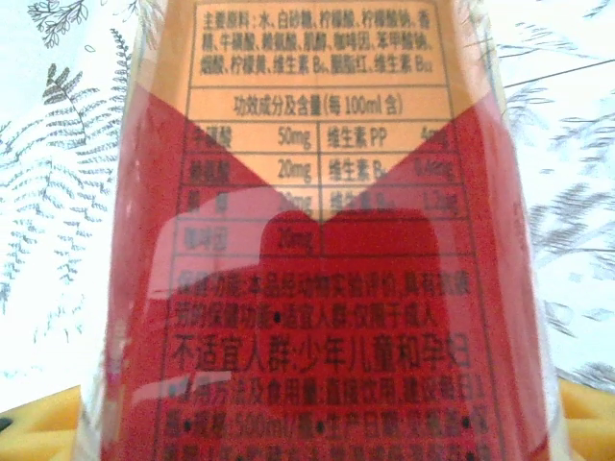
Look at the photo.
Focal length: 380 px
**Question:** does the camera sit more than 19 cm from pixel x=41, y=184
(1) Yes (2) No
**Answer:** 2

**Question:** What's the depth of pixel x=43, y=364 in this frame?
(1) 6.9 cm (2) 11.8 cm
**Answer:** 2

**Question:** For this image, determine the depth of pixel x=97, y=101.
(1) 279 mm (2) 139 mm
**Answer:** 2

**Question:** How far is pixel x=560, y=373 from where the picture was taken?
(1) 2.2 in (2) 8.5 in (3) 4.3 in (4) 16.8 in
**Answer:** 3

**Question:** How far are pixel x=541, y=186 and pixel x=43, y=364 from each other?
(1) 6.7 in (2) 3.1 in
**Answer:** 1

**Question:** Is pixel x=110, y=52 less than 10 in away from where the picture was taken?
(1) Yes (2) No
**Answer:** 1

